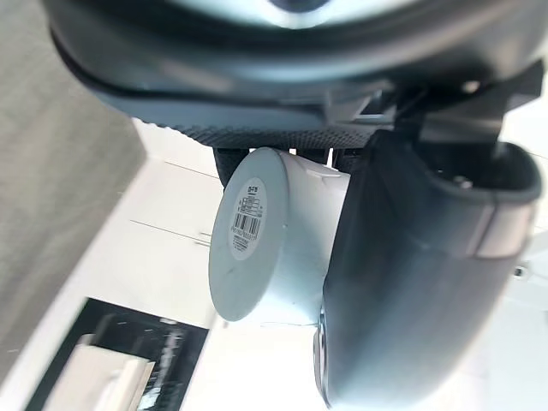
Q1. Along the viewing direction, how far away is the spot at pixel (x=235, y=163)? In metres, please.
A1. Estimated at 0.120 metres.

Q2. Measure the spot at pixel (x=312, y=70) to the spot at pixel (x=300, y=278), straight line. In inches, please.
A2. Roughly 2.2 inches.

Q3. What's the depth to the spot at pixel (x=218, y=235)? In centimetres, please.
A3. 11.5 centimetres from the camera.

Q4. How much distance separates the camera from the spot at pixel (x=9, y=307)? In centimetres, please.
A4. Approximately 97.6 centimetres.

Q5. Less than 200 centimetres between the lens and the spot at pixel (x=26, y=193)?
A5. yes

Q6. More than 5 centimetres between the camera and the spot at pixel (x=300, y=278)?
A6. yes

